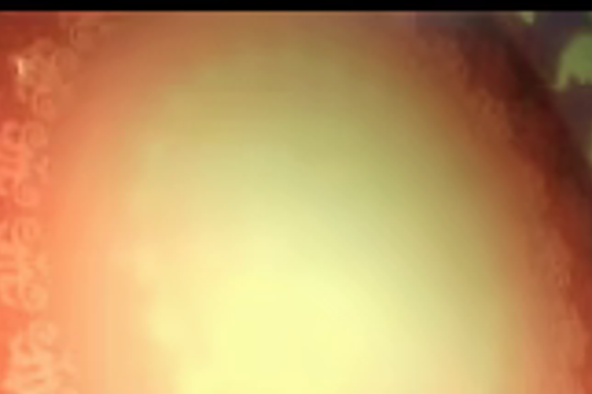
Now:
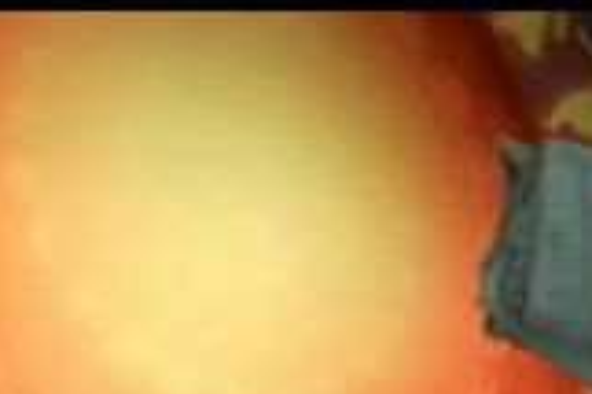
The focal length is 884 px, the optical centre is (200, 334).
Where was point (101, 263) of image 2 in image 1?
[203, 334]
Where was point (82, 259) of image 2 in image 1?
[186, 329]
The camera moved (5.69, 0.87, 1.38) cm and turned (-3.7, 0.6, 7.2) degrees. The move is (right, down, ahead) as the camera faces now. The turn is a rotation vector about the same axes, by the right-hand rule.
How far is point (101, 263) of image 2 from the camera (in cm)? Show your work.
Same point in image 1: (203, 334)
Lens distortion: small
With the camera's turn undone = (203, 334) rotated by (3.7, -0.6, -7.2) degrees = (190, 277)
Parallax in x = 190 - 101 = 89 px
Pixels from centre = 190 - 200 = -10 px
Depth = (focal length * move right - pixels from centre * move ahead) / parallax = (884 * 5.69 - (-10) * 1.38) / 89 = (5029.96 - (-13.8)) / 89 = 5043.76 / 89 = 56.7 cm
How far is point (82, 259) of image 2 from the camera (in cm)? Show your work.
Same point in image 1: (186, 329)
Lens distortion: small
With the camera's turn undone = (186, 329) rotated by (3.7, -0.6, -7.2) degrees = (173, 274)
Parallax in x = 173 - 82 = 91 px
Pixels from centre = 173 - 200 = -27 px
Depth = (focal length * move right - pixels from centre * move ahead) / parallax = (884 * 5.69 - (-27) * 1.38) / 91 = (5029.96 - (-37.26)) / 91 = 5067.22 / 91 = 55.7 cm
